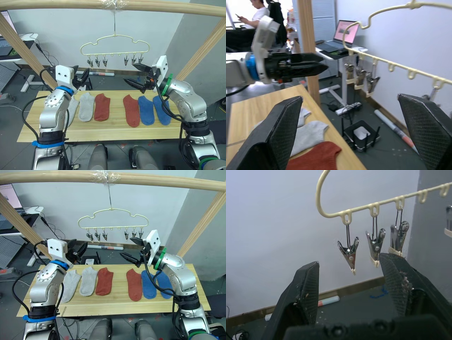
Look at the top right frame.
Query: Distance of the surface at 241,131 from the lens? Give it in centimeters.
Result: 45.3 cm.
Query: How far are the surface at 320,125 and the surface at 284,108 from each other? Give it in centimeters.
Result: 39.4 cm.
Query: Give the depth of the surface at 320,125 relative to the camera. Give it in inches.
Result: 17.7 in.
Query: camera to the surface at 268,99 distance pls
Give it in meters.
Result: 0.593 m.
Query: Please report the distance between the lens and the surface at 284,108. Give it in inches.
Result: 3.0 in.
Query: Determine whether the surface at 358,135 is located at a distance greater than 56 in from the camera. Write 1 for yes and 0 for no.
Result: 0
